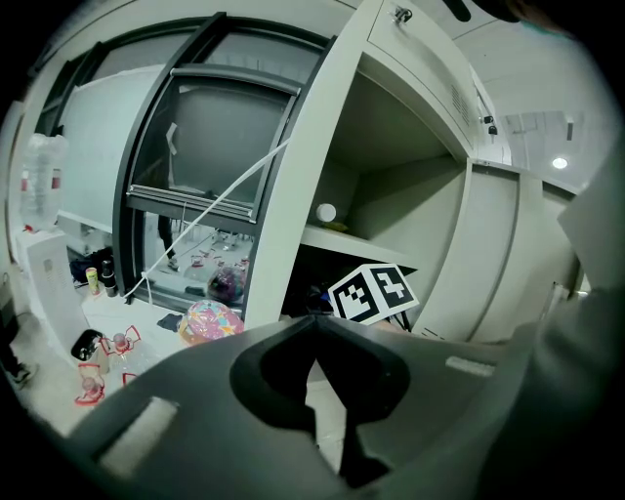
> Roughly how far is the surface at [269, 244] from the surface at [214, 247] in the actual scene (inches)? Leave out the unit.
68.0
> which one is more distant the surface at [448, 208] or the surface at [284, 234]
surface at [448, 208]
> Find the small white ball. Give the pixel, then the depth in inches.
[326, 212], 9.8 inches
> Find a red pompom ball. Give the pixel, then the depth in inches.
Not visible.
